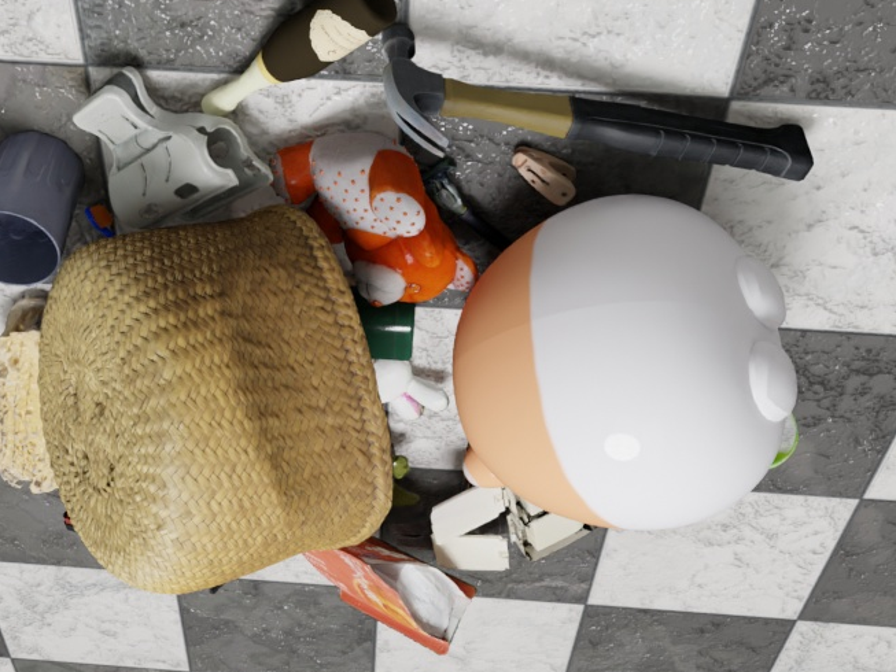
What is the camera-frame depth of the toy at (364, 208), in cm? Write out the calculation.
Edge pixels: (322, 135), (421, 303)
Physical span across the line of sight ≈ 15.9 cm
Span in pixels = √((421 − 322)² + (303 − 135)²) = 195 px
Focal length ≈ 1260 px
Depth = focal length × physical span ÷ span in pixels = 1260 × 15.9 ÷ 195 = 102.7 cm
